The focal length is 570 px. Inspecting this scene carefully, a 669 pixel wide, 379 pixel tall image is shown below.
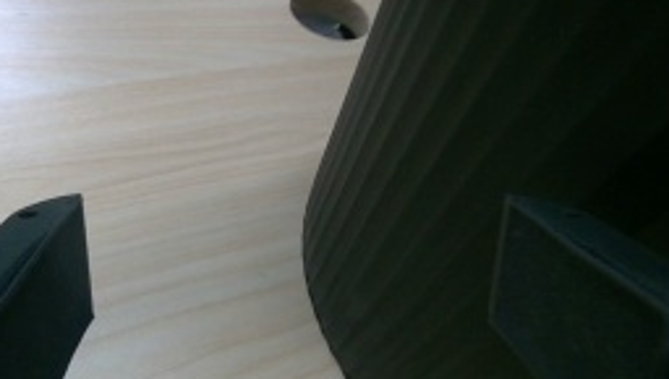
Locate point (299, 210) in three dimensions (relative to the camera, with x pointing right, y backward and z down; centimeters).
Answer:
(-1.6, -24.7, 0.9)

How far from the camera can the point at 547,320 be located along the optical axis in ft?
0.291

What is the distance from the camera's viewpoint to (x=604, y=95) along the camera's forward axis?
0.364ft

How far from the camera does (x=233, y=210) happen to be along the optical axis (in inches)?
9.30

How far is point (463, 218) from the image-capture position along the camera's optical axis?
13.8cm

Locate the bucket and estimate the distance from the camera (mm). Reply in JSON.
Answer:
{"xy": [586, 74], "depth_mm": 112}

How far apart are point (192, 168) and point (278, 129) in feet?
0.168

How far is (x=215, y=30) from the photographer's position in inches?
12.05

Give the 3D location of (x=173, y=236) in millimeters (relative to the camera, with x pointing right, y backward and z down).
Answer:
(-64, -219, 19)

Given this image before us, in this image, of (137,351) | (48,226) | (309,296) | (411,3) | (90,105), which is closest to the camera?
(48,226)

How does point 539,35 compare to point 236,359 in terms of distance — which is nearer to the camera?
point 539,35

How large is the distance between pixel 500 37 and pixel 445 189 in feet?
0.130

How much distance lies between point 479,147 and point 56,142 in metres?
0.177

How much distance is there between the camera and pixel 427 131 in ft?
0.474

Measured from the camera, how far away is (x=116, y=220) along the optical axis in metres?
0.214

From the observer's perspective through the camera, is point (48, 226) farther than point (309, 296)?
No

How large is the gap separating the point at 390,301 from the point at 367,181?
0.037 meters

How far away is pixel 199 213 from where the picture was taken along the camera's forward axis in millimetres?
230
